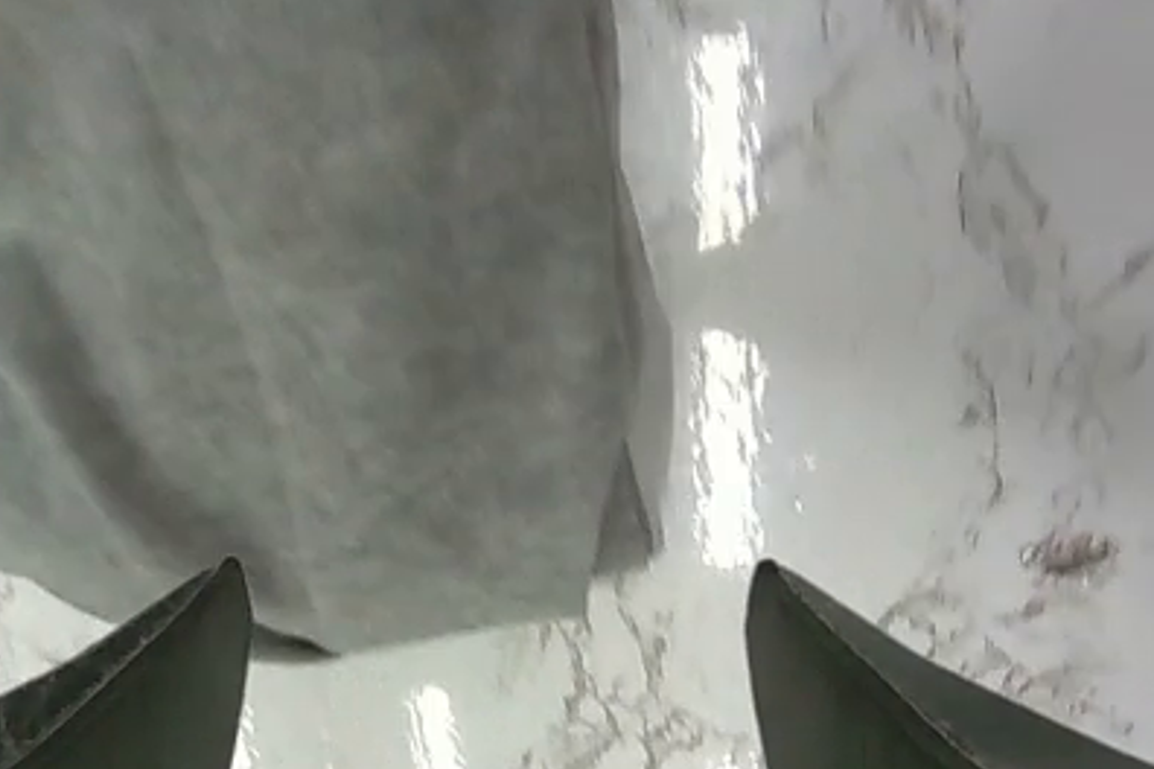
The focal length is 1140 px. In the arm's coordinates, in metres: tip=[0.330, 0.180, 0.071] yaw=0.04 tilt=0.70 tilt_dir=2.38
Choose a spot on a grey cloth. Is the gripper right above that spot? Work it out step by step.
Grey cloth: at (161, 74)
Going straight down, the gripper lands at: (679, 441)
Gap right in the image ≈ -0.077 m
Gap up in the image ≈ 0.061 m
Image right, in the arm's axes = (cos(yaw), sin(yaw)) = (cos(0.04), sin(0.04)) = (0.999, 0.040)
Image up, in the arm's axes = (-sin(yaw), cos(yaw)) = (-0.040, 0.999)
Move = gap right · image right + gap up · image up = -0.077 · (0.999, 0.040) + 0.061 · (-0.040, 0.999) = (-0.079, 0.058) m
New position = tip + move = (0.330, 0.180) + (-0.079, 0.058) = (0.251, 0.238) m
Length of the move = √((-0.079)² + 0.058²) = 0.098 m
Lined up (within 0.02 m)? 0.098 ≥ 0.02, so no
